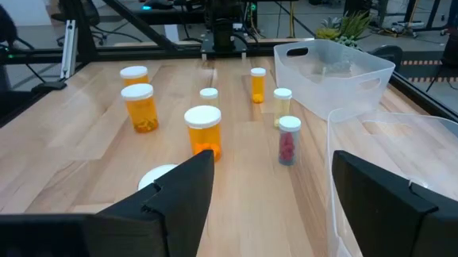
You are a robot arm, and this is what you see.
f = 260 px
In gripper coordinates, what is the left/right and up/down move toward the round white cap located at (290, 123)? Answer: 34 millimeters to the right and 62 millimeters down
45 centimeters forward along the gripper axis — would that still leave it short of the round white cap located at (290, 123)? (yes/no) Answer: No
